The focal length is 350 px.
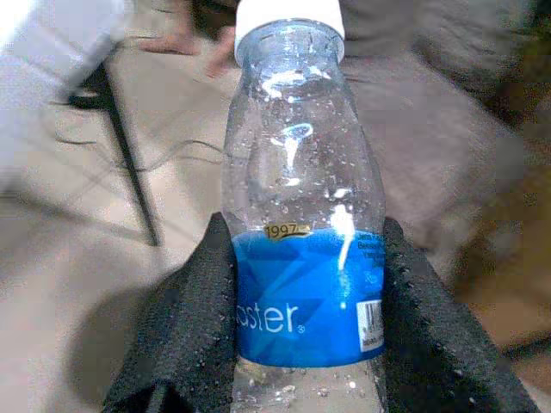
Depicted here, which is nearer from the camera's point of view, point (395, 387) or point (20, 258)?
point (395, 387)

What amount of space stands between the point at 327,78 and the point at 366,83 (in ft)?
2.22

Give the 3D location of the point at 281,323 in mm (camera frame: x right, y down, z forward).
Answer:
(1, 24, 70)

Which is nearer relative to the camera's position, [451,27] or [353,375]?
[353,375]

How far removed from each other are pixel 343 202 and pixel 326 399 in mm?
40

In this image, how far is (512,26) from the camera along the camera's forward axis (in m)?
0.95

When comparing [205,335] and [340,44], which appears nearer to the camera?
[205,335]

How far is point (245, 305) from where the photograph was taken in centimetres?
7.5

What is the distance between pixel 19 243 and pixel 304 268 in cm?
98.9

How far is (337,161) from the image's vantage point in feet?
0.27

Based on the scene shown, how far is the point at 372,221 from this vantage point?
0.258ft

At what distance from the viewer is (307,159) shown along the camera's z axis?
82 mm

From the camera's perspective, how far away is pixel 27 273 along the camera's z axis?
80.8cm

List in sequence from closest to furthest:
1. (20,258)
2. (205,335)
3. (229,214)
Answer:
(205,335), (229,214), (20,258)

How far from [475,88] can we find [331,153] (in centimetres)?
95.2

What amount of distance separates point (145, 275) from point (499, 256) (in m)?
0.82

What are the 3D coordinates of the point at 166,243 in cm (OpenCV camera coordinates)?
(-27.0, 10.4, 87.2)

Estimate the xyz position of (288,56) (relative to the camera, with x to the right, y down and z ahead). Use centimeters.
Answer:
(0.4, -3.7, 8.8)

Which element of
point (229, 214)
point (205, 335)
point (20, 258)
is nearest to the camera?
point (205, 335)

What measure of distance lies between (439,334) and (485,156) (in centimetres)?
66.6

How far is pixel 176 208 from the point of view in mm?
929

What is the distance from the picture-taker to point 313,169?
0.265ft

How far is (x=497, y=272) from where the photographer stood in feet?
2.53
